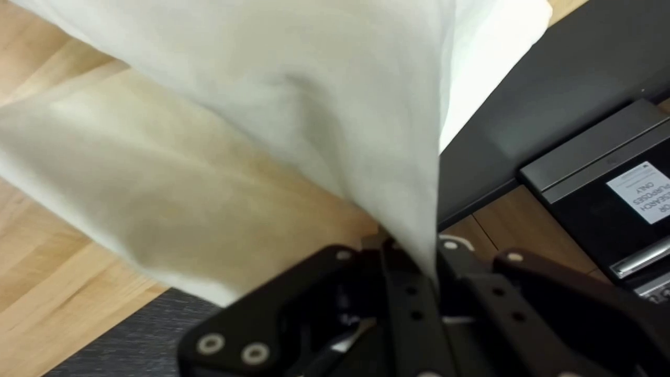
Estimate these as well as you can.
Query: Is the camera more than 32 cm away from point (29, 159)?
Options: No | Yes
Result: No
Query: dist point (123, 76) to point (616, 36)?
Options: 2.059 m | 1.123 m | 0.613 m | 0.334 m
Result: 2.059 m
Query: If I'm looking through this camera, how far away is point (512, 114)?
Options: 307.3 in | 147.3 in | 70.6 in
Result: 70.6 in
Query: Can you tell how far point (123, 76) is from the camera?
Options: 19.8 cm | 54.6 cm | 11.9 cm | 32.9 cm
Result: 19.8 cm
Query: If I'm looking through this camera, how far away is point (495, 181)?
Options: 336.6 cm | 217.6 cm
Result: 217.6 cm
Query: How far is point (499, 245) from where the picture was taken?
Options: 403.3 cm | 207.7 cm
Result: 207.7 cm
